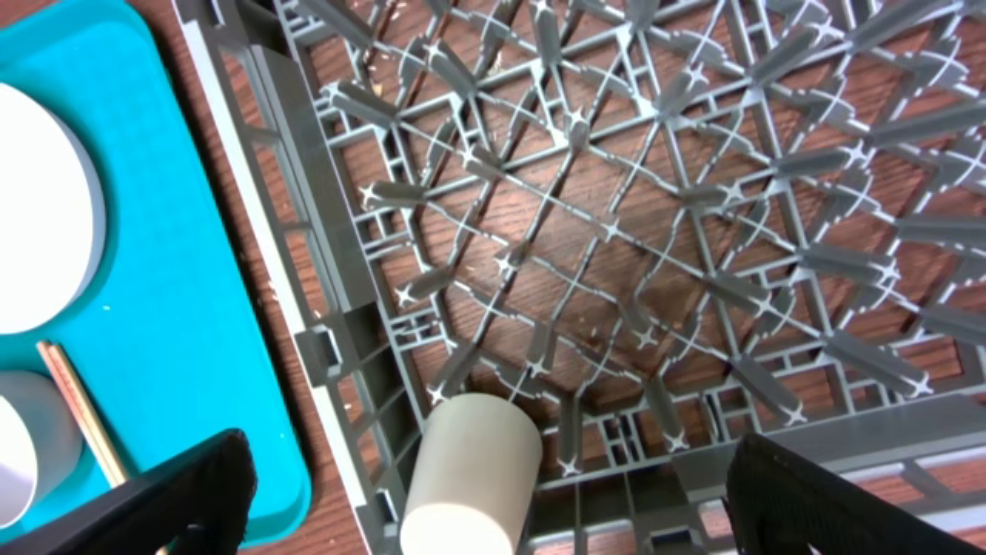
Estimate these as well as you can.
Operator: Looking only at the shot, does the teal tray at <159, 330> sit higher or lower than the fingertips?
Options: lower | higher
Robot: higher
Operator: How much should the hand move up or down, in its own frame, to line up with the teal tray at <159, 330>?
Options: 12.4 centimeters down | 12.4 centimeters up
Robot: 12.4 centimeters down
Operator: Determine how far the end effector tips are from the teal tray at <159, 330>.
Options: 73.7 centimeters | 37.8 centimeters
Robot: 37.8 centimeters
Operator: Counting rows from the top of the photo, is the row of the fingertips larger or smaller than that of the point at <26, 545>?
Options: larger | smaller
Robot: smaller
